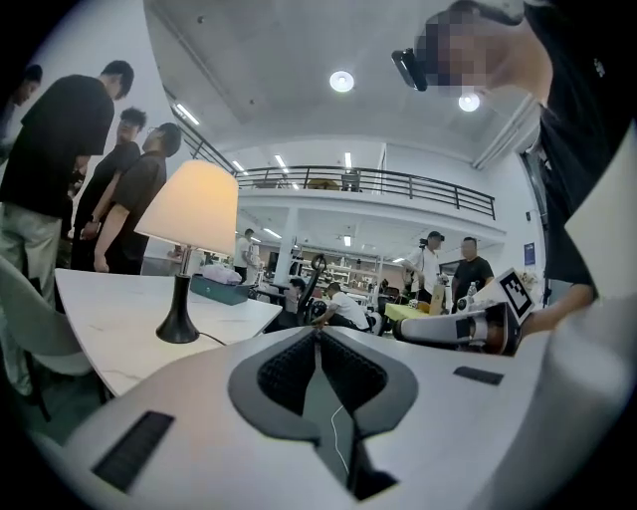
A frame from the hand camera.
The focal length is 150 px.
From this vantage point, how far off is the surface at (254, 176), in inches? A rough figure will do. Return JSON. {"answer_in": 170}
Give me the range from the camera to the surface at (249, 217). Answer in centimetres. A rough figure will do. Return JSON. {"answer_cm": 512}
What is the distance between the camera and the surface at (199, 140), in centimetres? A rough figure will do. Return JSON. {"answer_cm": 283}
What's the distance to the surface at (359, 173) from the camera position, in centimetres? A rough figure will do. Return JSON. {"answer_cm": 347}
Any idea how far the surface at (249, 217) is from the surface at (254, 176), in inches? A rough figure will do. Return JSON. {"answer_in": 58}
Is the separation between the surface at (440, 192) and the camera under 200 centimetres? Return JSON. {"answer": false}
